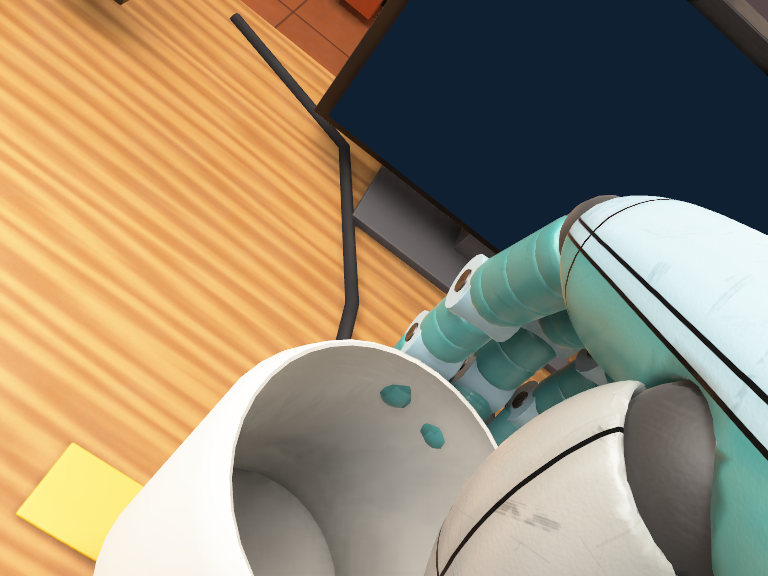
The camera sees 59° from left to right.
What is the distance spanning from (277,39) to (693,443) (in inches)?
34.23

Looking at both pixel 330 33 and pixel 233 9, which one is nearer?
pixel 233 9

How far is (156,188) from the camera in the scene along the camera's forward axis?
25.44 inches

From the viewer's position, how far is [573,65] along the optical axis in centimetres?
61.6

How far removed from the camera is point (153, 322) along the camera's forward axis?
57.5 centimetres

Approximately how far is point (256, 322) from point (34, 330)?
18.6cm

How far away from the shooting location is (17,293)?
525 millimetres

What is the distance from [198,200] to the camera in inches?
26.23

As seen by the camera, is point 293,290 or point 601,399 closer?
point 601,399

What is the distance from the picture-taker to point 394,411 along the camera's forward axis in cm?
22.8

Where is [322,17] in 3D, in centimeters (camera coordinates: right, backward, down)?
(-20.8, -230.4, -91.3)

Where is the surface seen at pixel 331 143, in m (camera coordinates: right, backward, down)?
(-0.063, -0.819, -0.173)

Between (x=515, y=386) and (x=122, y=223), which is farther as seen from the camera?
(x=122, y=223)

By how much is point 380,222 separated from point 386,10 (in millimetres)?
227

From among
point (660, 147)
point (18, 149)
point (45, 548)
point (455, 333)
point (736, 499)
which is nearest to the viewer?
point (736, 499)

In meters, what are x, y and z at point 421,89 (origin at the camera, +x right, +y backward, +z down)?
(0.037, -0.679, -0.197)

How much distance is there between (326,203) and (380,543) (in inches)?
21.46

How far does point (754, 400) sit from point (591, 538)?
25 mm

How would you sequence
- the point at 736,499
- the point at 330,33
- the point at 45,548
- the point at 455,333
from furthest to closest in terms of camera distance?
the point at 330,33 > the point at 45,548 > the point at 455,333 > the point at 736,499

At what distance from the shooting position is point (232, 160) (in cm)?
71.7

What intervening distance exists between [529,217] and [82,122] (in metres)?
0.457

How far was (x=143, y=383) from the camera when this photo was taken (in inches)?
21.39

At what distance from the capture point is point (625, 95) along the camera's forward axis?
618 millimetres
